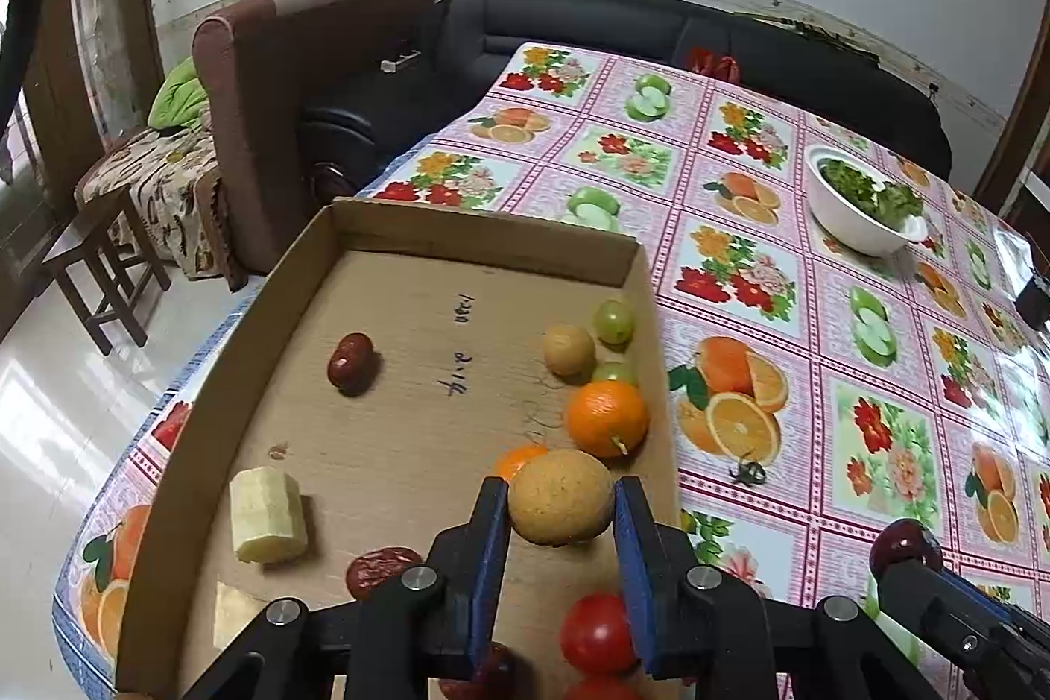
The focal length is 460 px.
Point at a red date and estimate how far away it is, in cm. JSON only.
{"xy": [373, 567], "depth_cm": 14.9}
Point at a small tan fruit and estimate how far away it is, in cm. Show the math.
Location: (560, 496)
Edge pixels: (507, 497), (612, 497)
Apparent span = 612 - 507 = 105 px
Real span ≈ 2.6 cm
Depth = focal length × real span / apparent span = 460 × 2.6 / 105 = 11.4 cm
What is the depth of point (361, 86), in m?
1.107
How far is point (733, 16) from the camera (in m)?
1.089
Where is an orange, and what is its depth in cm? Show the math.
Location: (605, 416)
Edge pixels: (564, 421), (648, 417)
Apparent span = √((648 - 564)² + (421 - 417)²) = 84 px
Real span ≈ 3.7 cm
Depth = focal length × real span / apparent span = 460 × 3.7 / 84 = 20.3 cm
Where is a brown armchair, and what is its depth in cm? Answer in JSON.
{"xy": [291, 39], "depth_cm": 82.5}
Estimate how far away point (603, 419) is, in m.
0.194
